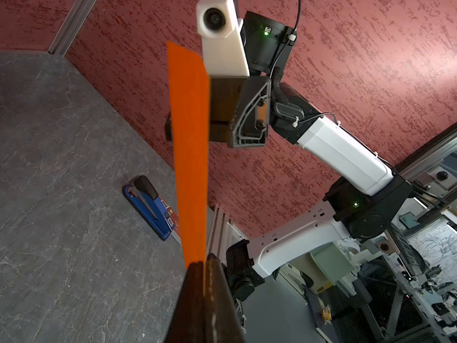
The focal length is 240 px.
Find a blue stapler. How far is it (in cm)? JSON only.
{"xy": [139, 193], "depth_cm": 59.2}
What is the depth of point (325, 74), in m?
0.686
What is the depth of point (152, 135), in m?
0.832
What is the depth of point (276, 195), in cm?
81.1
